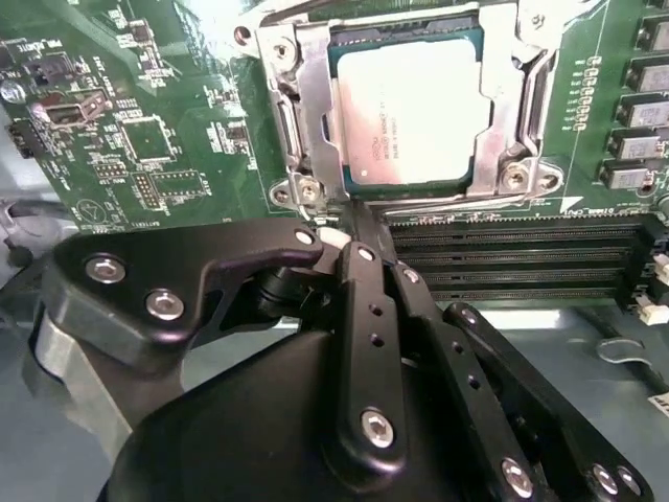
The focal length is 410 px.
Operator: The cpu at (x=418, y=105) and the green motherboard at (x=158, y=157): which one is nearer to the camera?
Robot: the cpu
